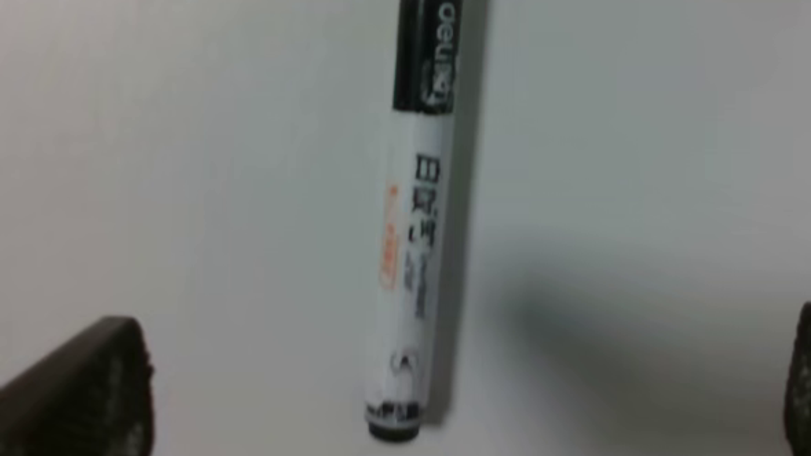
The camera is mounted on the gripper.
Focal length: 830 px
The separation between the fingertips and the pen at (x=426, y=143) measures 75mm.
